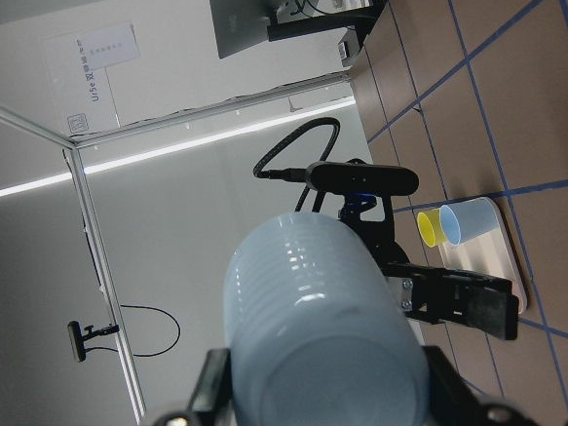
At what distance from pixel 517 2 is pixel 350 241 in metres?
0.596

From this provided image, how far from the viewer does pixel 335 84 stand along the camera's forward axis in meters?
1.502

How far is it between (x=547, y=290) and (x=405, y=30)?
0.596 meters

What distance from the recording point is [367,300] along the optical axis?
0.136 metres

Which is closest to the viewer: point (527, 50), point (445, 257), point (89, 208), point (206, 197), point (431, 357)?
point (431, 357)

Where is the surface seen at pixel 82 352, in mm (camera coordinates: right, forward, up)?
(-581, 1319, -402)

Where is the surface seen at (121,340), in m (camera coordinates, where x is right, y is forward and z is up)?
(-0.497, 1.396, -0.390)

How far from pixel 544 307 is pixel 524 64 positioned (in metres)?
0.394

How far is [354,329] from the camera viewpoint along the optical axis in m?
0.128

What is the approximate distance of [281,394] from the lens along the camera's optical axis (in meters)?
0.130

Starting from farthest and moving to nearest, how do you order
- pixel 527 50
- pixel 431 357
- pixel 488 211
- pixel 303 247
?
pixel 488 211
pixel 527 50
pixel 303 247
pixel 431 357

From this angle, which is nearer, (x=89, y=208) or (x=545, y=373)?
(x=545, y=373)

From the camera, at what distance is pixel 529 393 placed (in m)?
0.873

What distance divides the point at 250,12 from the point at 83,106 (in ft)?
5.862

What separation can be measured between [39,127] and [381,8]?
0.952 meters

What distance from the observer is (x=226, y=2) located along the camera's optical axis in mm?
1095

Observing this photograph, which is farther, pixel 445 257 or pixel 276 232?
pixel 445 257

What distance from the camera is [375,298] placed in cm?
14.0

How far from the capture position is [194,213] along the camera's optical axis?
2.543m

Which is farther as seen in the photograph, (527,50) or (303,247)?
(527,50)

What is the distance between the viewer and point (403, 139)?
1.154m

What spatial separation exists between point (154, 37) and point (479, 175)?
232.1cm

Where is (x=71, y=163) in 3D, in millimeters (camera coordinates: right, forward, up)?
(-648, 1390, 152)
